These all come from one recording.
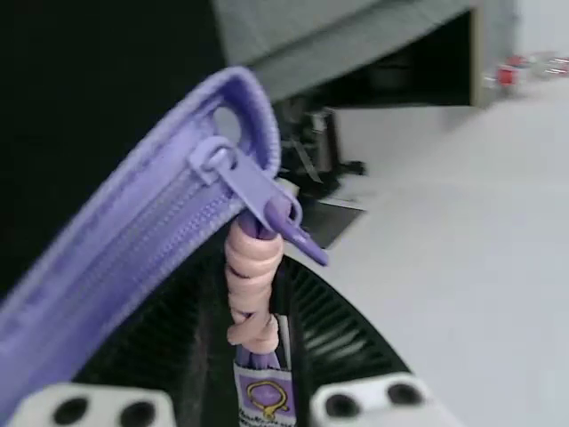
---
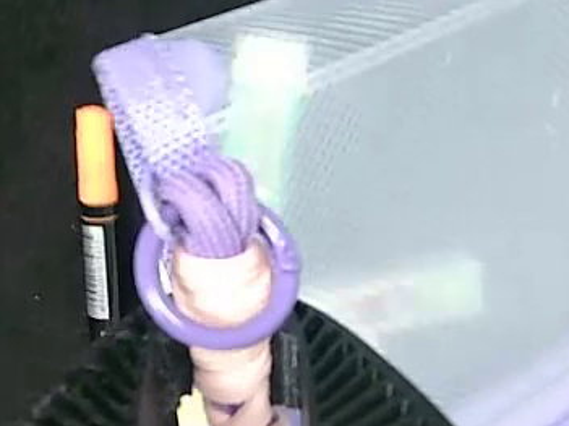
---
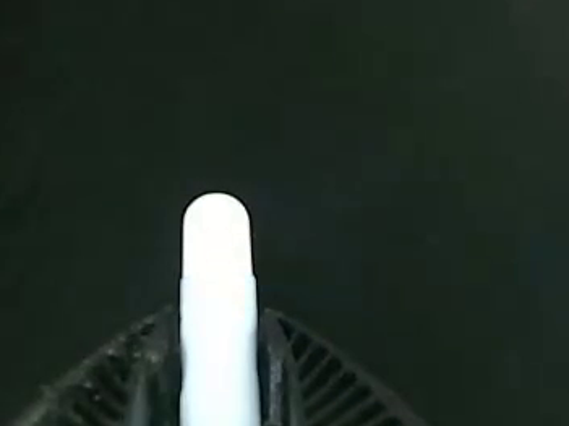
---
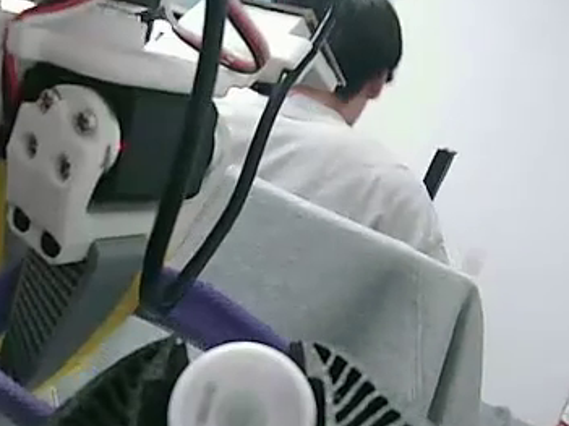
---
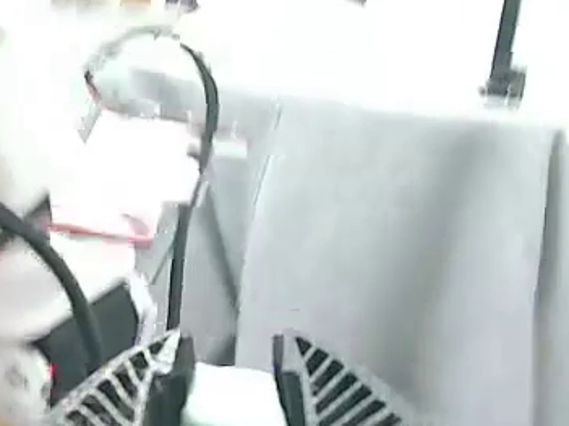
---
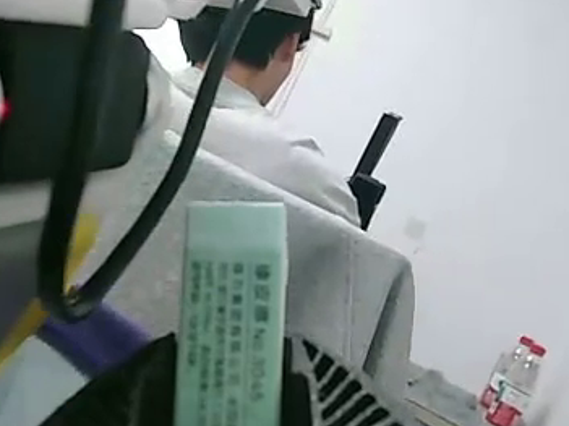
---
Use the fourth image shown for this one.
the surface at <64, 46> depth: 0.152 meters
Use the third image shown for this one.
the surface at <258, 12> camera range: 0.208 meters
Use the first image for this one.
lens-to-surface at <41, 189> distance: 0.252 meters
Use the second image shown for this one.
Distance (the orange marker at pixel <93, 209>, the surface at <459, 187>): 0.109 meters
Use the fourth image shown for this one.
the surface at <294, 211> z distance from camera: 0.609 meters
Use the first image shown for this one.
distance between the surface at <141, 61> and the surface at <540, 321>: 0.640 meters
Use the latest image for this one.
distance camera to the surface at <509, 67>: 2.121 meters
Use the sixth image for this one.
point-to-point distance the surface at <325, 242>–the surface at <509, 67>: 1.717 meters
